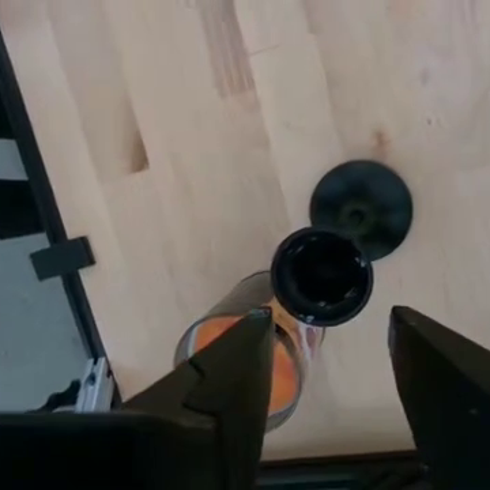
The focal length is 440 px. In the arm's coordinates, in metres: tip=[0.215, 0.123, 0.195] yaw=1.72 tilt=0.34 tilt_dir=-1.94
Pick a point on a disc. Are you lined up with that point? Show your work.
Disc: pixel (361, 198)
Where the gripper would land: (352, 286)
Error right in the picture ≈ -0.018 m, after correcting for the viewing angle (in raw pixels, the point is right of the landing spot)
Error up in the picture ≈ 0.016 m
Picture right, in the arm's axes = (cos(yaw), sin(yaw)) = (cos(1.72), sin(1.72)) = (-0.149, 0.989)
Picture up, in the arm's axes = (-sin(yaw), cos(yaw)) = (-0.989, -0.149)
Move = error right × picture right + error up × picture up = -0.018 × (-0.149, 0.989) + 0.016 × (-0.989, -0.149) = (-0.013, -0.020) m
Goal = tip + move = (0.215, 0.123) + (-0.013, -0.020) = (0.202, 0.103) m
Distance to move = √((-0.013)² + (-0.020)²) = 0.024 m
Lined up (within 0.02 m)? 0.024 ≥ 0.02, so no
